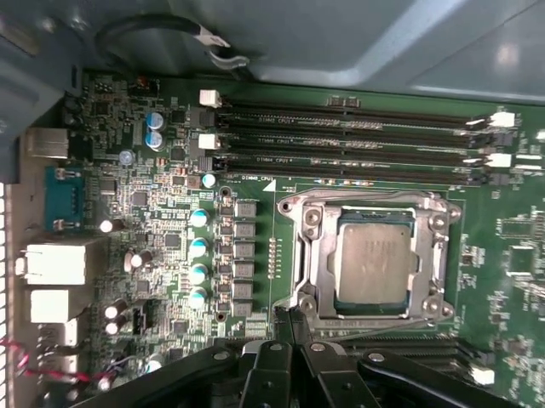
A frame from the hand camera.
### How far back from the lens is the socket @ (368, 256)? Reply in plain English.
Approximately 0.179 metres.

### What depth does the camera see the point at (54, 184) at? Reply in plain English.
0.159 metres.

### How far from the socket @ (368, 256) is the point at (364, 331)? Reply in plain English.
Around 0.045 metres.

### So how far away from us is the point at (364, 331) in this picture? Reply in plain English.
0.190 metres from the camera.

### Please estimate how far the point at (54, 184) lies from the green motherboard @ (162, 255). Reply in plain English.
0.061 metres

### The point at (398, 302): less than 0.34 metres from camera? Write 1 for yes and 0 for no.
1

